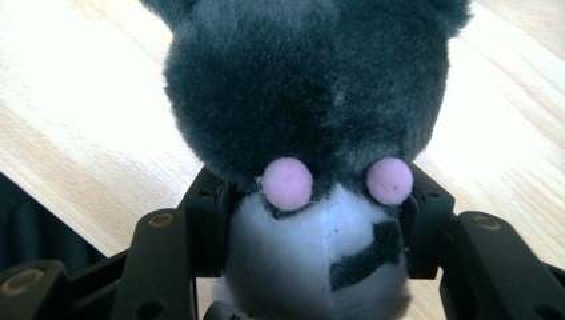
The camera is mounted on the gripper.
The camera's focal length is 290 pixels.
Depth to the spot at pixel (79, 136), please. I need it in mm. 160 mm
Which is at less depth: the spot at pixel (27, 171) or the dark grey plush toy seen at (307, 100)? the dark grey plush toy seen at (307, 100)
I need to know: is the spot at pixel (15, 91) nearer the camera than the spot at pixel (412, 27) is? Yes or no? no
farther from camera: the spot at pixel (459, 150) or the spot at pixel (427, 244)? the spot at pixel (459, 150)
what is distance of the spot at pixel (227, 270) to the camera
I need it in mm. 79 mm
